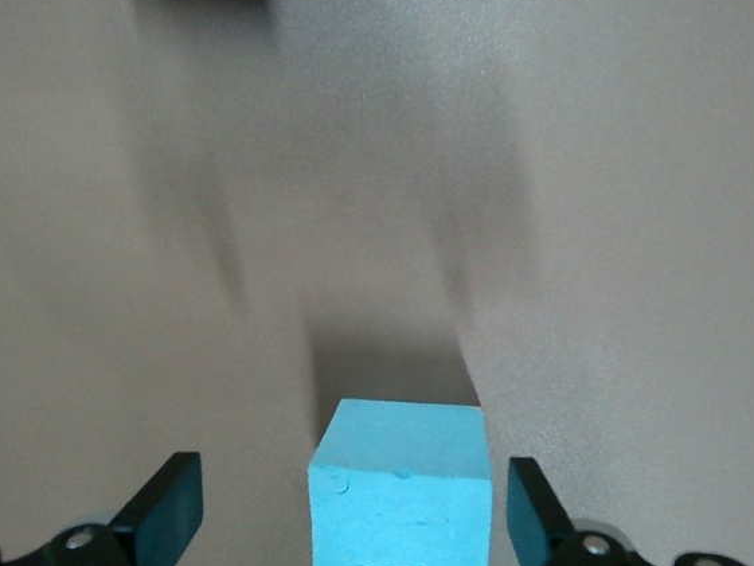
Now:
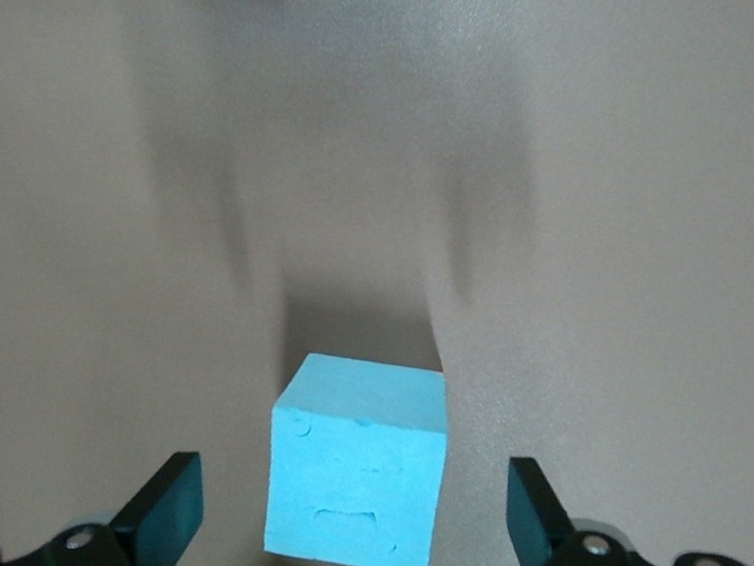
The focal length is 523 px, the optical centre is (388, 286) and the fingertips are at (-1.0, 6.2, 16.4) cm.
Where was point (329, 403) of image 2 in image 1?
[366, 456]
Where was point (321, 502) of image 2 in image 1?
[368, 559]
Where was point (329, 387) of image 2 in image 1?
[365, 437]
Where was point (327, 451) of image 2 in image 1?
[368, 507]
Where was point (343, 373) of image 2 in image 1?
[378, 418]
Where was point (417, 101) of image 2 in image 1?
[425, 133]
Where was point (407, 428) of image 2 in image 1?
[450, 476]
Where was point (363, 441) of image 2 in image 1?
[405, 494]
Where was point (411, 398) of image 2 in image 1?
[451, 441]
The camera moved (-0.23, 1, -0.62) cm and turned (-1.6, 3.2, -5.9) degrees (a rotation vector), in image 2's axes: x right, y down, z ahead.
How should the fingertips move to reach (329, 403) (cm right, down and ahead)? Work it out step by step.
Same point in image 1: (366, 456)
Lens distortion: small
Corrected for the turn = (366, 456) rotated by (1.6, -3.2, 5.9) degrees = (320, 436)
Parallax in y = 436 − 403 = 33 px
Pixels from centre = 436 − 286 = 150 px
Depth = (focal length × move down − pixels from centre × move ahead) ÷ parallax = (523 × 1 − 150 × (-0.62)) ÷ 33 = (523 − (-93)) ÷ 33 = 616 ÷ 33 = 18.7 cm
Right of the camera = (x − centre x) × depth ÷ focal length = (329 − 388) × 18.7 ÷ 523 = -2.1 cm
Down from the camera = (y − centre y) × depth ÷ focal length = (403 − 286) × 18.7 ÷ 523 = 4.2 cm
From the fingertips = (right, down, depth) − fingertips = (-2.1, 4.2, 18.7) − (-1.0, 6.2, 16.4) = (-1.1, -2.0, 2.3) cm
Would the fingertips close on that exact spot? no
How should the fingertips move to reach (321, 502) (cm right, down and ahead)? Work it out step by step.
Same point in image 1: (368, 559)
Lens distortion: small
Corrected for the turn = (368, 559) rotated by (1.6, -3.2, 5.9) degrees = (312, 537)
Parallax in y = 537 − 502 = 35 px
Pixels from centre = 537 − 286 = 251 px
Depth = (focal length × move down − pixels from centre × move ahead) ÷ parallax = (523 × 1 − 251 × (-0.62)) ÷ 35 = (523 − (-155.62)) ÷ 35 = 678.62 ÷ 35 = 19.4 cm
Right of the camera = (x − centre x) × depth ÷ focal length = (321 − 388) × 19.4 ÷ 523 = -2.5 cm
Down from the camera = (y − centre y) × depth ÷ focal length = (502 − 286) × 19.4 ÷ 523 = 8.0 cm
From the fingertips = (right, down, depth) − fingertips = (-2.5, 8.0, 19.4) − (-1.0, 6.2, 16.4) = (-1.5, 1.8, 3.0) cm
Would the fingertips close on that exact spot? no
